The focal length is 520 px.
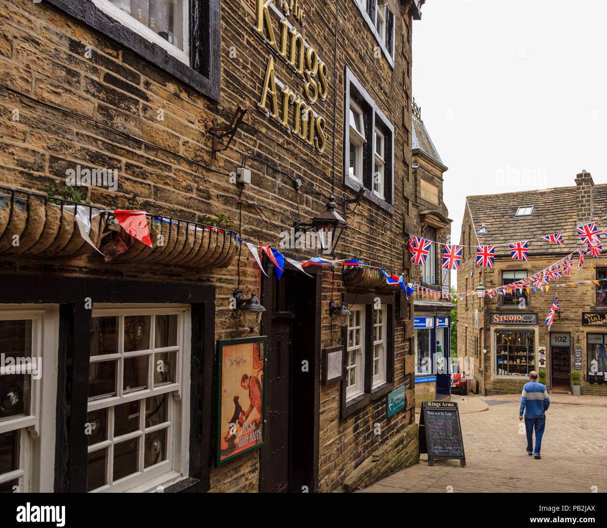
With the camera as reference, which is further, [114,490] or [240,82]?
[240,82]

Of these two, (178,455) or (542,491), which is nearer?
(178,455)

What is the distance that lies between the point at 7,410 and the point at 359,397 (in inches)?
218

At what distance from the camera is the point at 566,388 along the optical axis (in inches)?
888

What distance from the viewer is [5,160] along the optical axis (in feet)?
7.98

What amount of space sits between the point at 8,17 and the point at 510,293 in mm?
23702

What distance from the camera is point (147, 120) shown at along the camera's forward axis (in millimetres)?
3335

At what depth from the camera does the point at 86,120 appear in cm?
287

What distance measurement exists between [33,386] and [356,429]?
17.7 ft

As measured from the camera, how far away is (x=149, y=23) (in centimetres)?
358

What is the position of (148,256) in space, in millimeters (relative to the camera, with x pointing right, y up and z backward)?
(-896, 43, -3031)

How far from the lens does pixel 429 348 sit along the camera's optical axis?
20124 millimetres

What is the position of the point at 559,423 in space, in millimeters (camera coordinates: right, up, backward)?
(7394, -4602, -15075)

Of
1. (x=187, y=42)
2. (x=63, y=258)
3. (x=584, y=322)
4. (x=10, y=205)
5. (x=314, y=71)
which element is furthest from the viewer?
(x=584, y=322)

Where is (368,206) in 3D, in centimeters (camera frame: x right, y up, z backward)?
(100, 89, -810)

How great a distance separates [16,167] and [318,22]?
4.80m

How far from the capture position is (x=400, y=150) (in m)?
10.1

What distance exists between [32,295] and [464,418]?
1589 cm

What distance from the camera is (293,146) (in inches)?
221

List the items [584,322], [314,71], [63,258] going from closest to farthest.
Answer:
[63,258] → [314,71] → [584,322]

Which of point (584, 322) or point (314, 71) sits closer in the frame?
point (314, 71)

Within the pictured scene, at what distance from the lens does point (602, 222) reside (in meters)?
22.4

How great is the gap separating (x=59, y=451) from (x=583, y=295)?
23320mm
